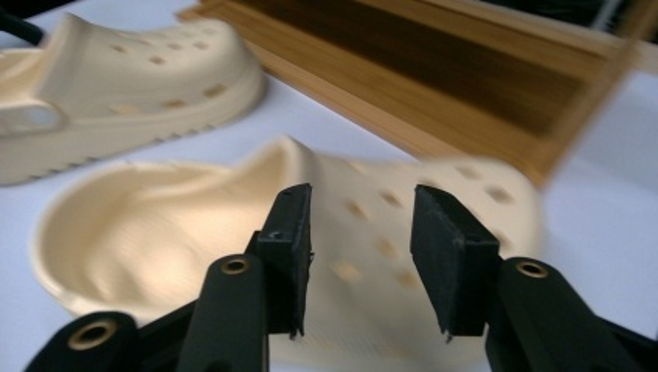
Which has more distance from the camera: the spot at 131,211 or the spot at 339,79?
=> the spot at 339,79
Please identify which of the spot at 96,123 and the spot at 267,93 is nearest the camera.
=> the spot at 96,123
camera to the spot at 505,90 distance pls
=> 29.9 centimetres
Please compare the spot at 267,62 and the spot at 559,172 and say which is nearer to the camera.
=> the spot at 559,172
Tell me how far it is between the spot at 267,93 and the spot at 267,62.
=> 4.3 centimetres
